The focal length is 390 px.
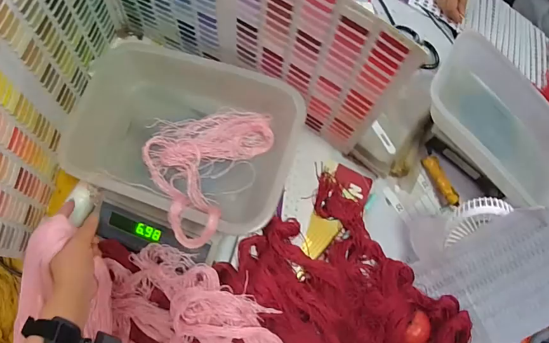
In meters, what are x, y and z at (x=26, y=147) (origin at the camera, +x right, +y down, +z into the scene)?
(-0.316, -0.039, 0.433)

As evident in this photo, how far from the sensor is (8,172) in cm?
40.1

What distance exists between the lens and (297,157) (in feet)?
1.932

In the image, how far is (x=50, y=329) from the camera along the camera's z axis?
307 mm

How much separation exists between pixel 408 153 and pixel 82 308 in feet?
1.727

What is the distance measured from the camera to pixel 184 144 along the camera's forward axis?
514mm

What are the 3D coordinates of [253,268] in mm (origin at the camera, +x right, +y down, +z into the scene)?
(-26, 129, 511)

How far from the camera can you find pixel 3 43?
341 millimetres

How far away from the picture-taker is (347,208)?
57.4 cm

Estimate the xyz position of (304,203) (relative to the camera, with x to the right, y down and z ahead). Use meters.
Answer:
(0.044, 0.046, 0.569)

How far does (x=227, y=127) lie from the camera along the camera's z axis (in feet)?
1.730

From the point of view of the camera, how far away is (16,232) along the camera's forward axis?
0.443 metres

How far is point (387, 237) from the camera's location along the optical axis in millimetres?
592
